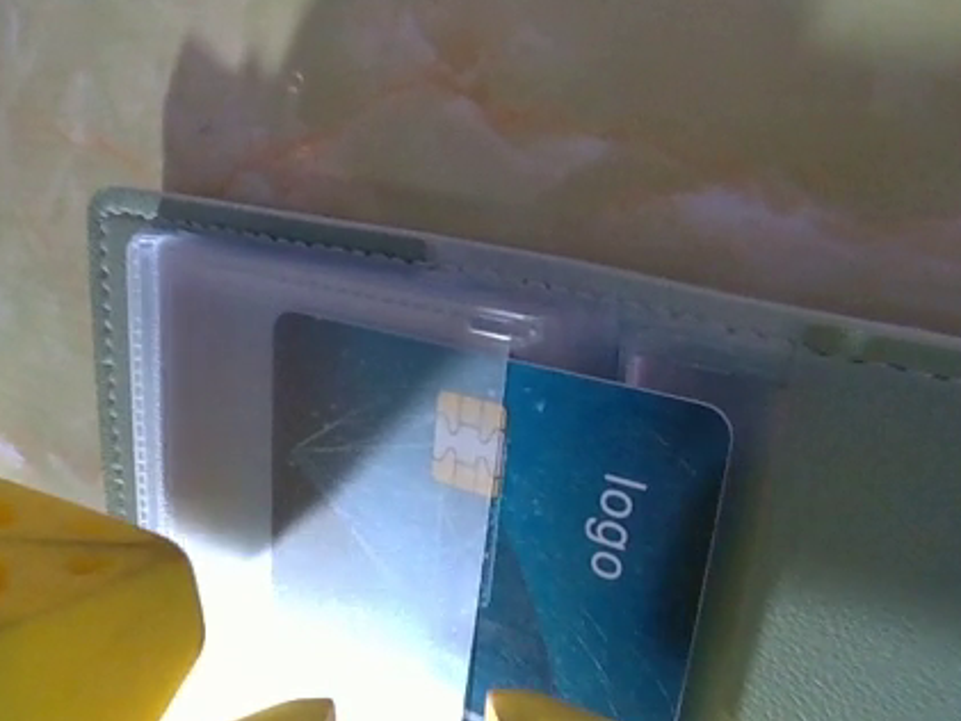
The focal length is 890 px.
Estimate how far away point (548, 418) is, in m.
0.098
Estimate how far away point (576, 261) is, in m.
0.099
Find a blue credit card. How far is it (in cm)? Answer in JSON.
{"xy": [612, 466], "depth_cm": 9.4}
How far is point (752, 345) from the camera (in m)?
0.088
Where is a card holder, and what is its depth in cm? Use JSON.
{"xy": [907, 651], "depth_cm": 8.2}
